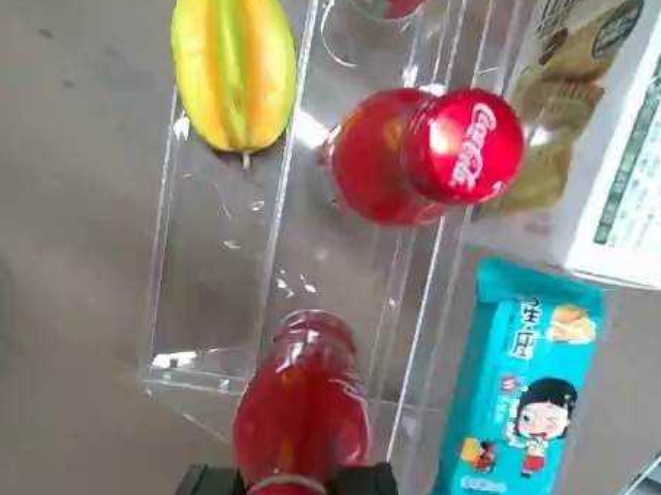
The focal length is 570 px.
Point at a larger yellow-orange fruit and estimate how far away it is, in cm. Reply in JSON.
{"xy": [229, 31], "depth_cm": 30.7}
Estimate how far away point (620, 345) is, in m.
0.436
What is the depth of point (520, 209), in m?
0.194
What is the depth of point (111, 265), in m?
0.390
